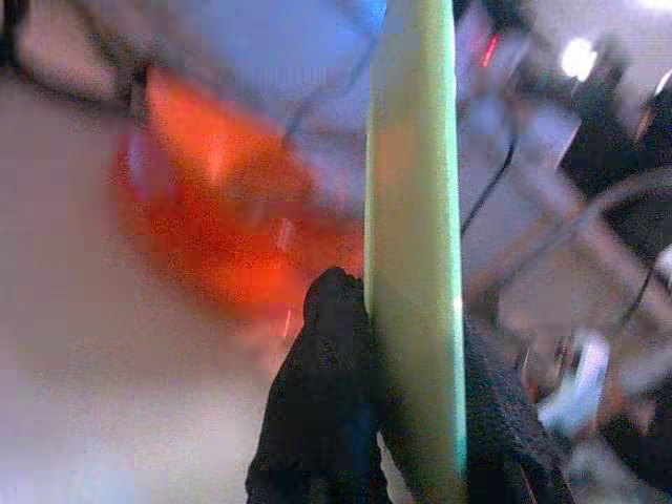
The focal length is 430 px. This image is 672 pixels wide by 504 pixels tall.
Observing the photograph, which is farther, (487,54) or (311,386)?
(487,54)

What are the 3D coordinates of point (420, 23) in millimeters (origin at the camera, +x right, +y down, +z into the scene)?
(13, -37, 66)

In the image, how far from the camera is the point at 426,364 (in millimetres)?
61

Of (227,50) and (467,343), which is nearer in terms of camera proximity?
(467,343)

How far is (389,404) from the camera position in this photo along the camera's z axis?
6.9cm

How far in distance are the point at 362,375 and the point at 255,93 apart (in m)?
0.464

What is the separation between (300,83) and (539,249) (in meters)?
0.391

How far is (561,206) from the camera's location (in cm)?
59.5

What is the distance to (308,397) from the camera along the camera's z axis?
62mm

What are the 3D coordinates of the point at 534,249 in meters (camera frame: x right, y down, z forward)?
(0.276, -0.010, 0.591)

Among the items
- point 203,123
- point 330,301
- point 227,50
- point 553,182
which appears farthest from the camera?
point 553,182

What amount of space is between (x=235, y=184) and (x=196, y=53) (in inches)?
7.22

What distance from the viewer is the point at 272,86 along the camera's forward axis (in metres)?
0.469

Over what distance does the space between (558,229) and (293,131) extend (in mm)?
379

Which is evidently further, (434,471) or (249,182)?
(249,182)

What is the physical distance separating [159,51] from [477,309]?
0.496 m

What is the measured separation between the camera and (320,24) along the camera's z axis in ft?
1.447

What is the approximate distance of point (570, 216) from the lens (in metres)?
0.573

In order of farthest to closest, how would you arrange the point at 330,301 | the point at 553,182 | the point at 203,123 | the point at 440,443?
1. the point at 553,182
2. the point at 203,123
3. the point at 330,301
4. the point at 440,443

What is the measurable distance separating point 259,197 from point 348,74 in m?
0.216

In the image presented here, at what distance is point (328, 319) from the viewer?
0.074 m

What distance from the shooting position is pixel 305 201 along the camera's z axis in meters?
0.377

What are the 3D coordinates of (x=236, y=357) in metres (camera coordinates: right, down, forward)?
(-0.058, 0.058, 0.244)
